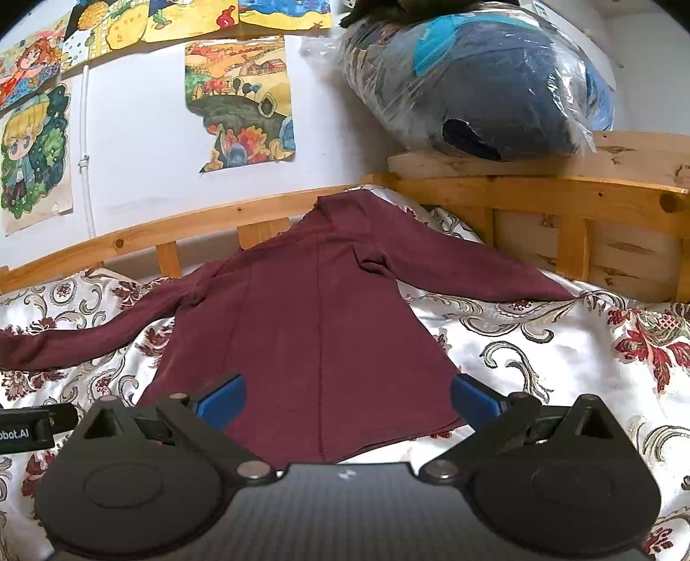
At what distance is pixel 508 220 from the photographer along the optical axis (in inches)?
18.53

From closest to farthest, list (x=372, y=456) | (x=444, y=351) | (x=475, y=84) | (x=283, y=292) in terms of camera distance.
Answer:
(x=372, y=456) → (x=444, y=351) → (x=475, y=84) → (x=283, y=292)

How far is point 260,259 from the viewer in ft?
1.859

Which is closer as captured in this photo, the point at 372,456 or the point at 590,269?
the point at 372,456

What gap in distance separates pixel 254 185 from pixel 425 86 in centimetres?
45.6

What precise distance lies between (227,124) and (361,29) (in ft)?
1.250

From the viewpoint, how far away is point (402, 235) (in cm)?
51.0

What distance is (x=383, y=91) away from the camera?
0.526 m

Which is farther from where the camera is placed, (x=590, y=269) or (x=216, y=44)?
(x=216, y=44)

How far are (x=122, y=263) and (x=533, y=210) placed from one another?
79.8 centimetres

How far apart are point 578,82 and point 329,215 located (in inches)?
19.25

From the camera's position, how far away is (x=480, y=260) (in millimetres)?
433

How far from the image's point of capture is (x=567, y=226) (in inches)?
13.87

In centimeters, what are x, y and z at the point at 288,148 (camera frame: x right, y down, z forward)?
(-15.0, -37.0, 71.4)

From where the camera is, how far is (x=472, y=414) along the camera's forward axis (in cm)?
10.6

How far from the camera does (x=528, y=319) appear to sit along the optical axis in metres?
0.282

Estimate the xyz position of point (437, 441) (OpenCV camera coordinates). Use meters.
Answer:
(0.069, 0.111, 0.228)

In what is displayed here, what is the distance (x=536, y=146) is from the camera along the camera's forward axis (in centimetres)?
30.8

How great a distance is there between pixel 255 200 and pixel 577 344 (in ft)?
2.099

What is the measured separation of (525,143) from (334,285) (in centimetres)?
32.9

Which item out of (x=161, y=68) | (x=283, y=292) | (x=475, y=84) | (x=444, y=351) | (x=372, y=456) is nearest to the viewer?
(x=372, y=456)

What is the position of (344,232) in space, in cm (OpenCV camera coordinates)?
(-0.9, -11.7, 55.0)

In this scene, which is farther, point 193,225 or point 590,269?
point 193,225
